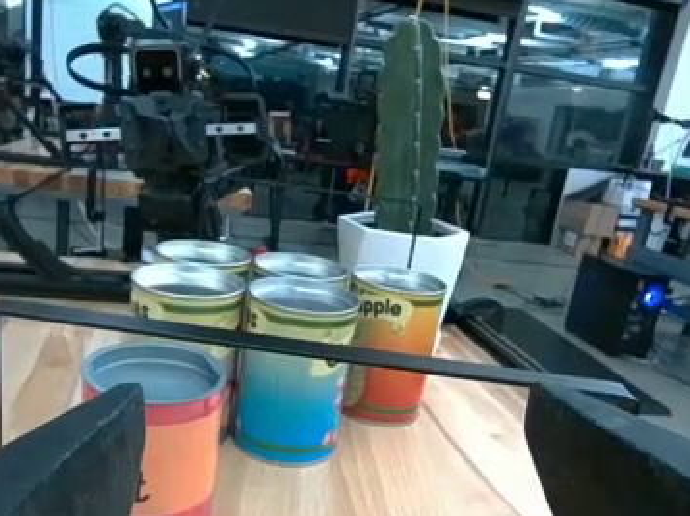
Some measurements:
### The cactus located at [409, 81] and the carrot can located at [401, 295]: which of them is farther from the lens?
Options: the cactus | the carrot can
the cactus

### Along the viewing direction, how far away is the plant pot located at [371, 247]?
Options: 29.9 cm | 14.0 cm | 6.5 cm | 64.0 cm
64.0 cm

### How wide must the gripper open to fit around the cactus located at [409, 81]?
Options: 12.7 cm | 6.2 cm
6.2 cm

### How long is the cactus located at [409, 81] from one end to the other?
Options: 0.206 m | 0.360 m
0.206 m

